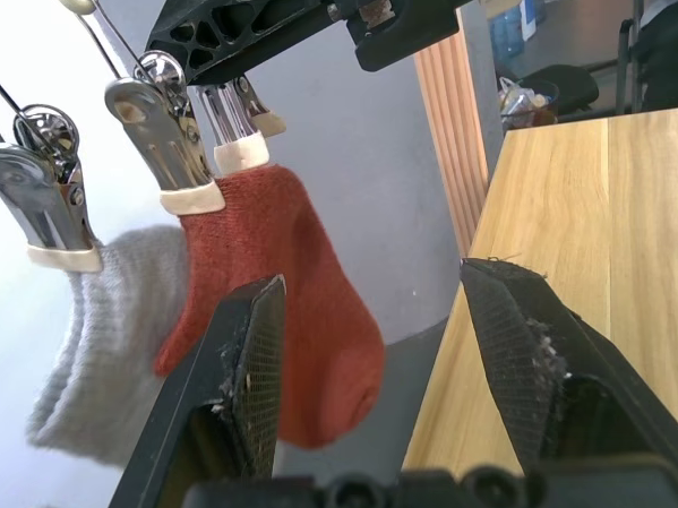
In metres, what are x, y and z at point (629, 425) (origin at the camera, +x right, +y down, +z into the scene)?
(0.040, 0.023, 0.060)

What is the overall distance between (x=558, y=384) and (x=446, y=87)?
36.8 centimetres

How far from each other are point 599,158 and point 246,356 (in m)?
0.408

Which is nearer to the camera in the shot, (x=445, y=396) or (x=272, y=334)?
(x=272, y=334)

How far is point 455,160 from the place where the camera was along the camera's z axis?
41.5 cm

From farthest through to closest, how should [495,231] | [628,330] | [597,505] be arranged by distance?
[495,231], [628,330], [597,505]

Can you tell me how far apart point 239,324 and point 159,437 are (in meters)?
0.022

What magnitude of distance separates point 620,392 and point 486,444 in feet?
0.645

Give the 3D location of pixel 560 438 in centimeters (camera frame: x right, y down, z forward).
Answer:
(3.4, 2.8, 6.6)

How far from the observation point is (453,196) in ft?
1.426

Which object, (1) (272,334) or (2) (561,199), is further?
(2) (561,199)

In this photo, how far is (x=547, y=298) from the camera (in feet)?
0.252

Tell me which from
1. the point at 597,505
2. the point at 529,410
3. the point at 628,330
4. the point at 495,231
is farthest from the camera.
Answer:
the point at 495,231

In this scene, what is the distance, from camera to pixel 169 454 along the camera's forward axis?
0.192ft

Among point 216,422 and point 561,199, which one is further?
point 561,199

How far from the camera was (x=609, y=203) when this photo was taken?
338 mm

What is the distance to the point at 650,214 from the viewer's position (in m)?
0.315

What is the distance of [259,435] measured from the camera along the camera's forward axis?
0.075 metres

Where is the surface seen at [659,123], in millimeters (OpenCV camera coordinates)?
(287, -117, 395)

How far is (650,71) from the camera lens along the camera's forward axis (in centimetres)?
99.1

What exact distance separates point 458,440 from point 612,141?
1.028 feet

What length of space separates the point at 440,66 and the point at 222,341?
0.363 metres

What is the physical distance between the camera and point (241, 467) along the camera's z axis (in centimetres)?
6.8
